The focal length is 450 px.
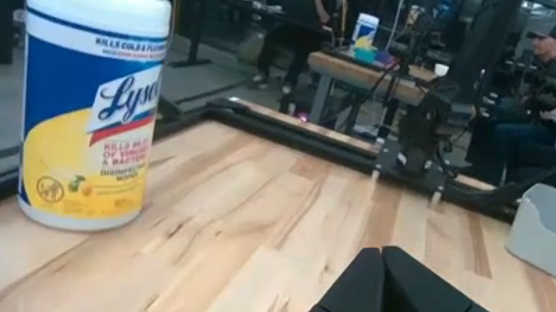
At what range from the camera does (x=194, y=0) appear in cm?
461.1

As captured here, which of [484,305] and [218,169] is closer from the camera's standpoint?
[484,305]

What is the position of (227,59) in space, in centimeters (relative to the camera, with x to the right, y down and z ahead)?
(-47.7, -95.8, 466.3)

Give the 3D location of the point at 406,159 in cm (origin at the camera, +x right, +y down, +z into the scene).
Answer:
(21.9, 0.6, 74.7)

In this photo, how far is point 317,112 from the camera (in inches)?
91.55

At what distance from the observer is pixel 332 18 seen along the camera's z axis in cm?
396.5

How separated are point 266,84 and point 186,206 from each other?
13.118ft

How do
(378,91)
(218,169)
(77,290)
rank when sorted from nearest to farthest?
(77,290) → (218,169) → (378,91)

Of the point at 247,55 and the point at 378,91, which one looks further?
the point at 247,55

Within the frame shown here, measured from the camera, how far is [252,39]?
14.758 feet

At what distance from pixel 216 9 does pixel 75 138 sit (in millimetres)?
4425

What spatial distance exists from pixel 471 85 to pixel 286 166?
31.4 cm

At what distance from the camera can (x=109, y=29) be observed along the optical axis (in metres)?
0.371

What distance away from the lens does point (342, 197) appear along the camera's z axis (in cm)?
65.1

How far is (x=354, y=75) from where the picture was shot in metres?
2.027

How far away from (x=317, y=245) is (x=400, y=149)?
13.44 inches

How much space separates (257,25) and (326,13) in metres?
0.774

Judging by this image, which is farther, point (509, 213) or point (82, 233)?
point (509, 213)

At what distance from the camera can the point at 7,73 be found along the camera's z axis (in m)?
3.396

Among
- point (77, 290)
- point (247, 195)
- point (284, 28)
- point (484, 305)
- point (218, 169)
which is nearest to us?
point (77, 290)

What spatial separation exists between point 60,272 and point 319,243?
0.257 m

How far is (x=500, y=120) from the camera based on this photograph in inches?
88.50

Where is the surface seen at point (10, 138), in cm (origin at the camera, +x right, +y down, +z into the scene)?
(-133.1, -8.2, 248.0)
